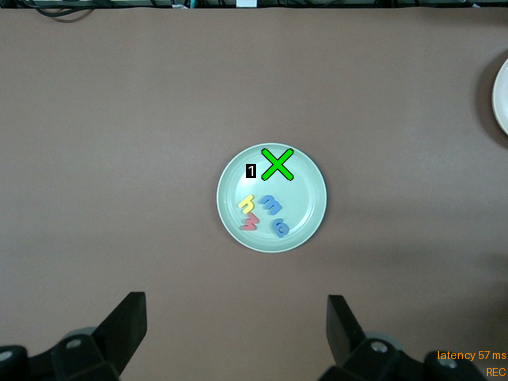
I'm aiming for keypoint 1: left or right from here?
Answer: right
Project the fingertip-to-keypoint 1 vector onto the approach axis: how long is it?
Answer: ~42.1 centimetres
